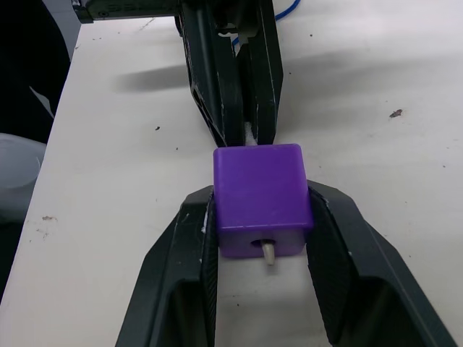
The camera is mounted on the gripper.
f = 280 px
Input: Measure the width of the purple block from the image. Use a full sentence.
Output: The purple block has a width of 2.6 centimetres.
